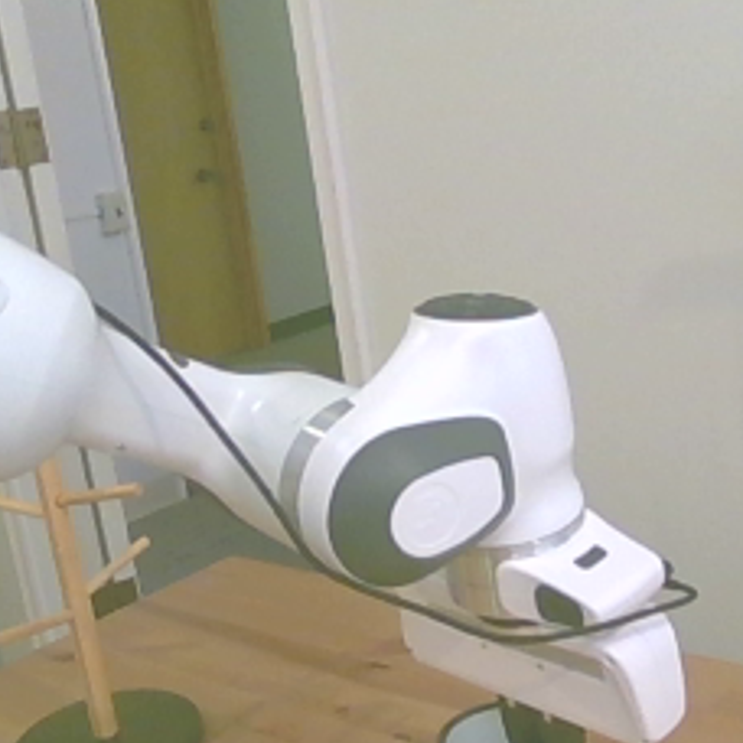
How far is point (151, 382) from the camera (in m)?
0.665
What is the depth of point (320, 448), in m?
0.645
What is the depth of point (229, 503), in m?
0.713
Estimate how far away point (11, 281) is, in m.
0.497
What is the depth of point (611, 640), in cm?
69.3
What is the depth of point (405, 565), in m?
0.639
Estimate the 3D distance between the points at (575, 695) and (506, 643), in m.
0.053
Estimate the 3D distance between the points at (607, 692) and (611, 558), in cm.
7.5
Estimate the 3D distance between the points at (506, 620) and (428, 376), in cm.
16.7
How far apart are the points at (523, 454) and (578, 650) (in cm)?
12.3
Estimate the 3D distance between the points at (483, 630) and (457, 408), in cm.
18.3
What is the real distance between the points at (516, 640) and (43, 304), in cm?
37.2
